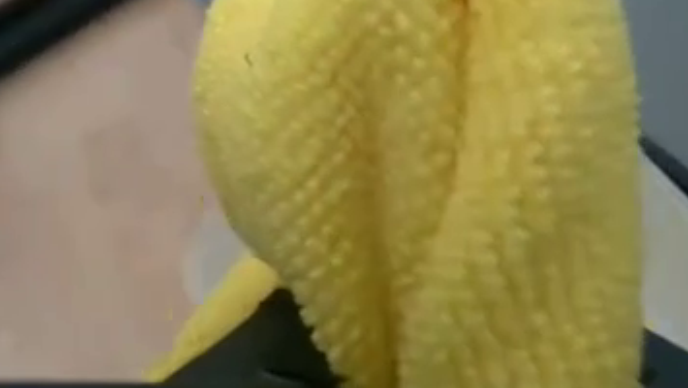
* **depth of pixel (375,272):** 7.1 centimeters.
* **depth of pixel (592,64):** 5.9 centimeters.
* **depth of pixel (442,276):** 6.4 centimeters.
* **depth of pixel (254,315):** 7.4 centimeters.
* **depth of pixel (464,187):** 6.4 centimeters.
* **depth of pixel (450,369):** 6.4 centimeters.
